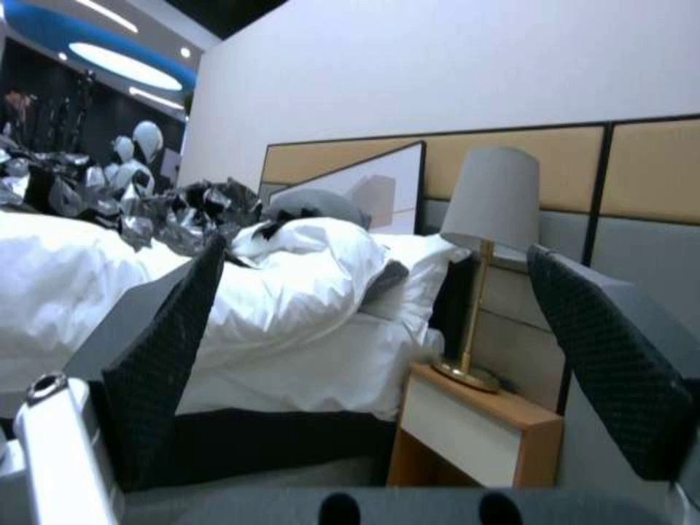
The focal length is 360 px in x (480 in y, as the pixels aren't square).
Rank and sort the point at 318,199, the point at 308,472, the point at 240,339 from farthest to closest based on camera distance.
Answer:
the point at 318,199 → the point at 308,472 → the point at 240,339

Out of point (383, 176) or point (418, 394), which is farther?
point (383, 176)

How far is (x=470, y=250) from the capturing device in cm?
124.4

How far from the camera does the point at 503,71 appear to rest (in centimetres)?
133.2

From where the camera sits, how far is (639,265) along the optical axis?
942 millimetres

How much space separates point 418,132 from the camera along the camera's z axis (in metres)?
1.596

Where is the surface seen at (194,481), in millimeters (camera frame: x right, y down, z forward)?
(-324, 343, 761)

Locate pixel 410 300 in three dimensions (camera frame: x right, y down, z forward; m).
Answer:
(0.215, 0.083, 1.208)

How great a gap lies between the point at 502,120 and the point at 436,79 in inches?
14.93

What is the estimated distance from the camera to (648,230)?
935 millimetres

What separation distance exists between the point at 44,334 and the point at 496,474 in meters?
0.951

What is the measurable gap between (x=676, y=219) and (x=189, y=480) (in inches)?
49.95

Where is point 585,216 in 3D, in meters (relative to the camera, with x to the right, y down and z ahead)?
(0.716, -0.116, 1.051)

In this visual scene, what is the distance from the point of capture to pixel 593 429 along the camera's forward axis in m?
0.984

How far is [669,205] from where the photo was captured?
90.9 cm

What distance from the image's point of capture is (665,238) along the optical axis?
2.983 ft

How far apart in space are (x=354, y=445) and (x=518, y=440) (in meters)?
0.469

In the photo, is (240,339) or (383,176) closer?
(240,339)

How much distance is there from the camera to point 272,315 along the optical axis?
77.8cm

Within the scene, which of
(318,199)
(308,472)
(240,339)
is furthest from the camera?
(318,199)

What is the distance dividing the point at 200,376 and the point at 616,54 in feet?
4.418

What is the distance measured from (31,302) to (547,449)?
45.81 inches
